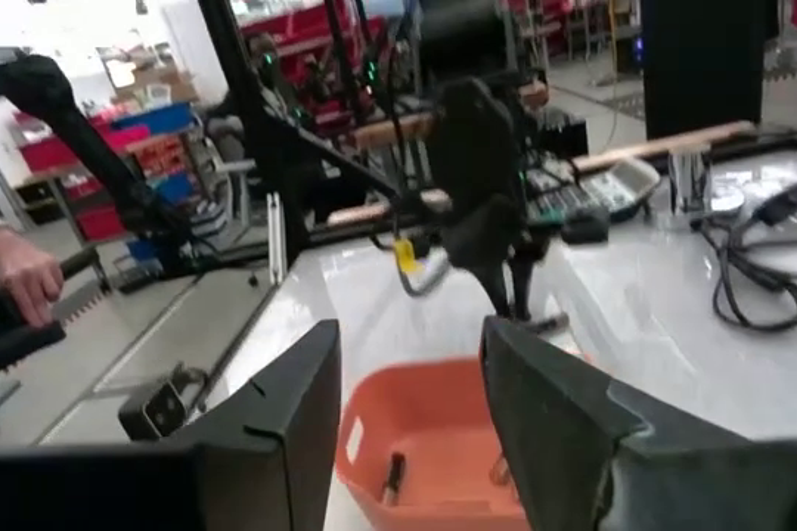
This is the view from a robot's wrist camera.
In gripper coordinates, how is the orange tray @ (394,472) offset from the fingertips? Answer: 0.5 centimetres right, then 17.7 centimetres down, then 14.6 centimetres forward
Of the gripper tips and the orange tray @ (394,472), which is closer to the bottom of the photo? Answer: the orange tray @ (394,472)
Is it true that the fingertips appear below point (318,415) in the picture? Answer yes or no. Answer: no
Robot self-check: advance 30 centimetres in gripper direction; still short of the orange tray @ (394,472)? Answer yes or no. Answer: no
